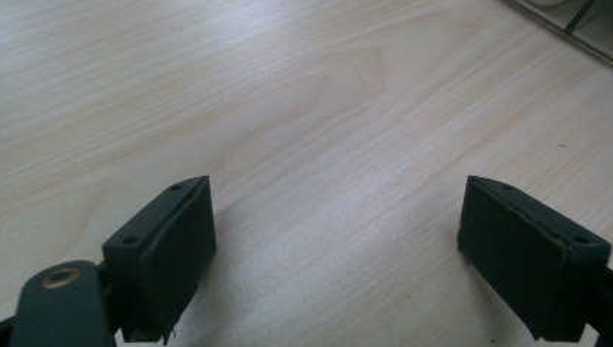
Not the pixel distance, the real one: how far is the spot at pixel <401, 182> from the spot at pixel <186, 176>? Measure in centimetres. Roughly is fine. Reply in plain English.
Looks like 8cm.

Under 5cm from the camera, the spot at pixel <186, 176>?
No

please estimate depth for the spot at pixel <417, 300>
Measure in centimetres. Roughly is fine. Reply in plain English.
Estimated at 10cm.

Depth estimate for the spot at pixel <41, 188>, please. Measure in centimetres. Roughly is fine. Reply in plain English.
Estimated at 11cm.

The spot at pixel <401, 182>: less than 16cm from camera?
Yes

Depth of the spot at pixel <128, 167> from the viewer? Measure in centimetres. Roughly is fine. Reply in plain English.
The spot at pixel <128, 167> sits about 12cm away.

How far apart are the spot at pixel <43, 116> and the spot at pixel <128, 167> in real space, point to point? Measure in centimetres. Roughly is fine. Reply in plain English.
My estimate is 5cm.

